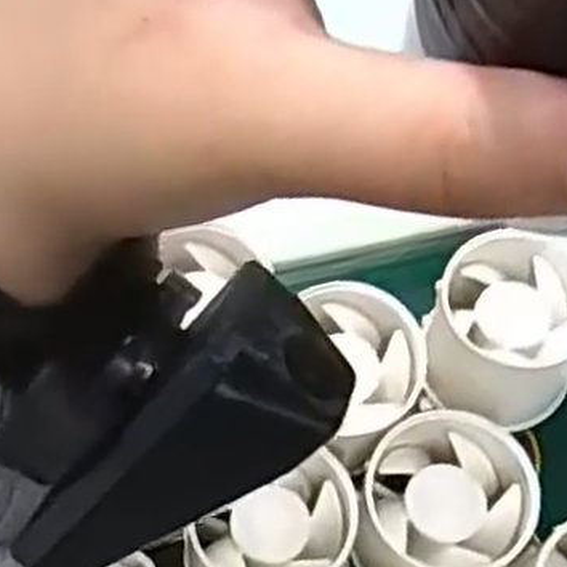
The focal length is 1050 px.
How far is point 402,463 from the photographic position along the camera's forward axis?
334 mm

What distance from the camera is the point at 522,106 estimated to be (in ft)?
0.368

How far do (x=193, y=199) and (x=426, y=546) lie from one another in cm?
21.1

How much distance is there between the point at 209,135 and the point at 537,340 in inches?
9.73

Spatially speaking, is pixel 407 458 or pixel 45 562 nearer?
pixel 45 562

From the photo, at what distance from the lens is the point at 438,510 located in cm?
32.7

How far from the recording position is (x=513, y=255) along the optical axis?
1.188 feet

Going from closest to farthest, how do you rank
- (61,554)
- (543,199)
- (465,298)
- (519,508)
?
(543,199)
(61,554)
(519,508)
(465,298)

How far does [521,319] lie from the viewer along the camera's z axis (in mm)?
358

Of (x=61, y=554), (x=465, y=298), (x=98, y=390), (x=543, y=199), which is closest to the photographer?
(x=543, y=199)

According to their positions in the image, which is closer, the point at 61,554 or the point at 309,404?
the point at 309,404

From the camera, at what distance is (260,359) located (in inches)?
6.55

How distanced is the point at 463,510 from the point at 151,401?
186 mm

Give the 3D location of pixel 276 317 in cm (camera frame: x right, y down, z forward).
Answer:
(-0.1, 0.6, 17.4)

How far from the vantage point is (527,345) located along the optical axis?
0.354m

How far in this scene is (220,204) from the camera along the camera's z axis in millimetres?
144

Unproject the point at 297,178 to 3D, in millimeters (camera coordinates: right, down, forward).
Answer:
(2, -13, 129)

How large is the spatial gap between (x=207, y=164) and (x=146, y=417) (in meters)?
0.052

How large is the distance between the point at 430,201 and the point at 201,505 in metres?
0.085

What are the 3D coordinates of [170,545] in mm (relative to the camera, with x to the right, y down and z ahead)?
(-39, 91, 357)

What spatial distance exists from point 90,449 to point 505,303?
8.52 inches

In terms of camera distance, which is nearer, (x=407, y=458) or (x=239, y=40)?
(x=239, y=40)

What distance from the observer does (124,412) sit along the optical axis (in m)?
0.167
